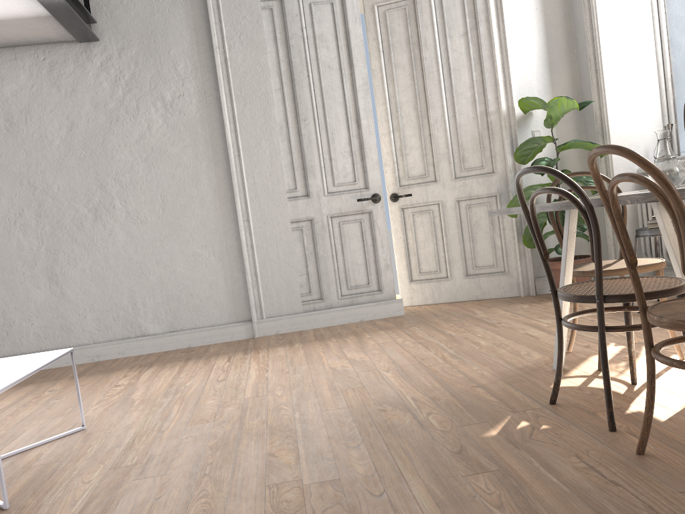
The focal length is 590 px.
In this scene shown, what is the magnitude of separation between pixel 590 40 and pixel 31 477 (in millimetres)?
4785

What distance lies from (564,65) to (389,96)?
149 cm

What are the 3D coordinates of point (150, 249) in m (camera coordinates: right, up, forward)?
(-1.51, 0.10, 4.68)

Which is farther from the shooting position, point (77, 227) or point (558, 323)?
point (77, 227)

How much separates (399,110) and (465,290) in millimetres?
1691

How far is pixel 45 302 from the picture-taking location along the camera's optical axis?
15.1 feet

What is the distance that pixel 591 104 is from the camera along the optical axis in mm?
4900

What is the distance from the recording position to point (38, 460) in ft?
8.11

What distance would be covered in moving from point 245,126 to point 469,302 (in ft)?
7.80

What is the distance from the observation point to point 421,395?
2.65 metres

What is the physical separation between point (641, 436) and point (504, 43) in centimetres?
394

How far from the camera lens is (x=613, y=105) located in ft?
15.4

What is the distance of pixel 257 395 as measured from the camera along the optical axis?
3016mm

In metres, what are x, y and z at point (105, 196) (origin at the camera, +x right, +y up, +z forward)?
(-1.85, 0.51, 4.62)

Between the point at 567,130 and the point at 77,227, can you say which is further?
the point at 567,130

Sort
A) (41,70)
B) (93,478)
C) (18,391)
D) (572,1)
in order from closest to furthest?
(93,478) → (18,391) → (41,70) → (572,1)

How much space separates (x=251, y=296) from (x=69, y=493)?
275 centimetres

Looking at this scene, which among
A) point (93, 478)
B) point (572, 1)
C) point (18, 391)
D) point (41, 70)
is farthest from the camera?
point (572, 1)

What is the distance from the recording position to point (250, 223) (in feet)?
15.6

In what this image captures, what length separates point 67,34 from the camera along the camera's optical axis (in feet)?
14.4

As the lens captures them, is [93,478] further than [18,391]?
No

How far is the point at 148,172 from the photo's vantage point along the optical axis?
465 centimetres

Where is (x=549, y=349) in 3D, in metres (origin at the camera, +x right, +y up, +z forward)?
(1.11, -0.47, 3.17)
